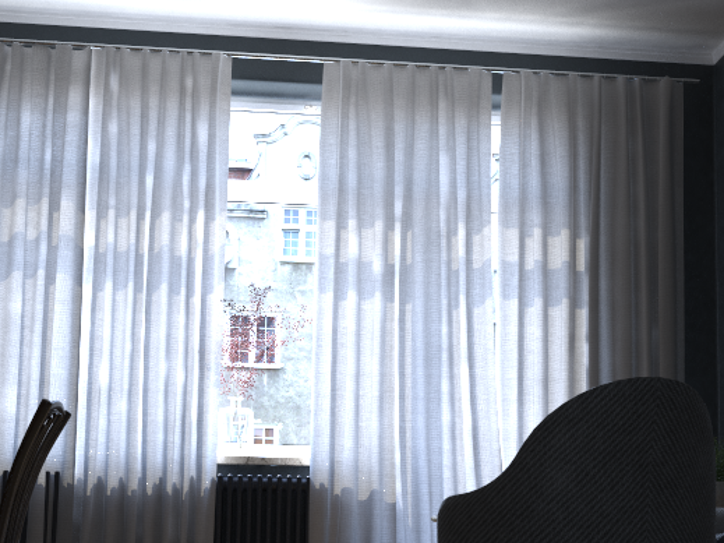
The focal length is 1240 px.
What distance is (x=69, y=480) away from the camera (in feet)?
18.6

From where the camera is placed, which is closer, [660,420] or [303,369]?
[660,420]

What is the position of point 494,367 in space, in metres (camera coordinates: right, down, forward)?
(0.64, 0.47, 5.94)

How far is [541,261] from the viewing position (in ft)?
19.9

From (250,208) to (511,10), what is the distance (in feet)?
5.36

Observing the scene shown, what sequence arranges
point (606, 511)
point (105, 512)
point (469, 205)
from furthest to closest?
point (469, 205), point (105, 512), point (606, 511)

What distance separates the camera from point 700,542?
2.50m

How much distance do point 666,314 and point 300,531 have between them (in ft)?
6.81

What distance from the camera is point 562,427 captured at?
7.96ft

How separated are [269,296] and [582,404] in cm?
402

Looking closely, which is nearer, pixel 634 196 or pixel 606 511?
pixel 606 511

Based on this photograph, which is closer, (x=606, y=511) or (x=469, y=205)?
(x=606, y=511)

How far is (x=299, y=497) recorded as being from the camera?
19.0 ft

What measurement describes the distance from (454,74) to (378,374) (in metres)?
1.55

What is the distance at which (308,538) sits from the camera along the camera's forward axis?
5.74 metres

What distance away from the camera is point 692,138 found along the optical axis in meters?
6.45

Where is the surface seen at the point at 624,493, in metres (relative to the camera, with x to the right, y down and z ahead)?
(0.52, 0.44, 2.41)

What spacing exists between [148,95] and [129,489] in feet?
6.17

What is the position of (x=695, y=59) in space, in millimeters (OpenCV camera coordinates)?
(1751, -1109, 6527)

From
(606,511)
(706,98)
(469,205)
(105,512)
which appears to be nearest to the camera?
(606,511)

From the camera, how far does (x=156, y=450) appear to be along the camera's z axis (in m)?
5.76

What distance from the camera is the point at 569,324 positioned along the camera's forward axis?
6022 millimetres

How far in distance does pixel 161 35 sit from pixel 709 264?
9.86ft
